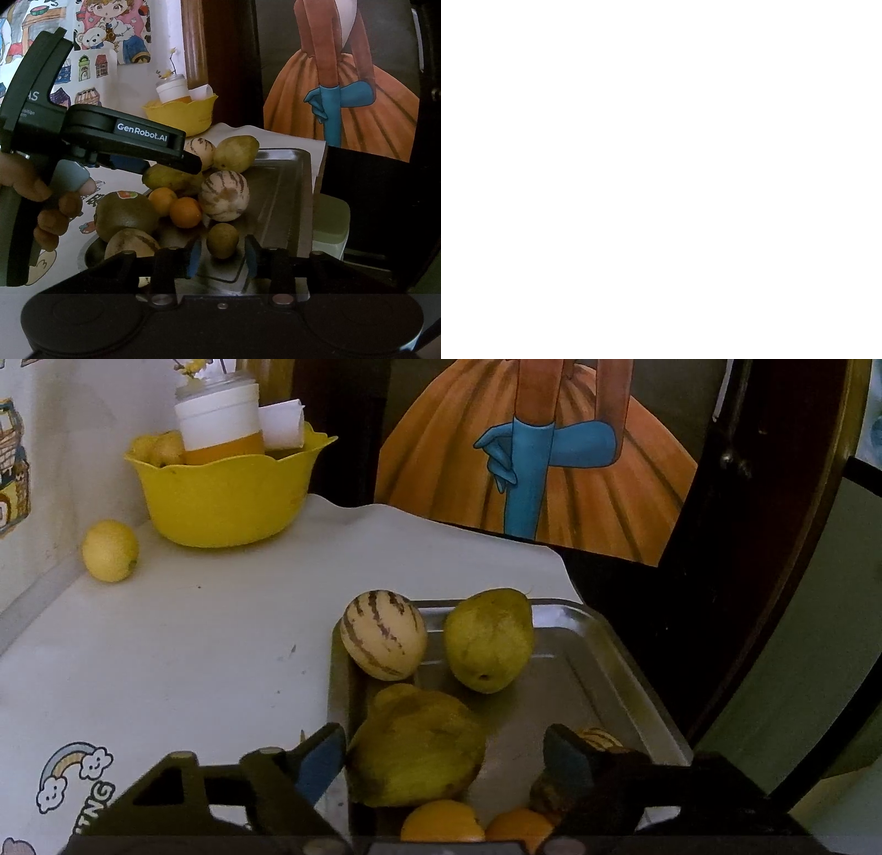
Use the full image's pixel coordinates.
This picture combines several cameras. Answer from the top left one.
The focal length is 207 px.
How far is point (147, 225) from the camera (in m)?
0.183
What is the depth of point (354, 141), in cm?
61.0
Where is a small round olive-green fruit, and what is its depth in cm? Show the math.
Position in the image: (221, 239)
Endpoints: (218, 259), (225, 223)
Size in the image = sqrt((225 - 218)^2 + (259 - 223)^2) = 37 px
True size ≈ 3.1 cm
Depth = focal length * true size / size in the image = 207 * 3.1 / 37 = 17.3 cm
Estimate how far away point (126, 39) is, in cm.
41.6
